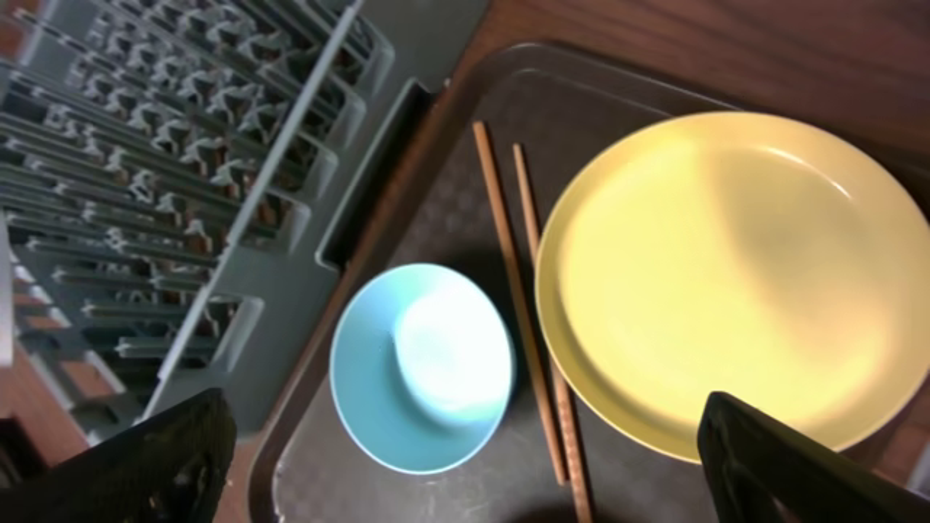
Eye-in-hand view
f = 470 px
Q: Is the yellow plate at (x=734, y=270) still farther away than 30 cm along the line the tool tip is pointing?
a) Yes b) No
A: b
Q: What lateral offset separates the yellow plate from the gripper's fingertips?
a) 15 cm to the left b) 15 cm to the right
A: b
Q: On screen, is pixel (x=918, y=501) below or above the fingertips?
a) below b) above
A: a
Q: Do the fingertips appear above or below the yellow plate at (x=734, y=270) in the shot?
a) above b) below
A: b
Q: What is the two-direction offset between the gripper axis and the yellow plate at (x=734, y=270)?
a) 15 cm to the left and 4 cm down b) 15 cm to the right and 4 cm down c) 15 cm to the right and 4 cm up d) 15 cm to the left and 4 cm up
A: b
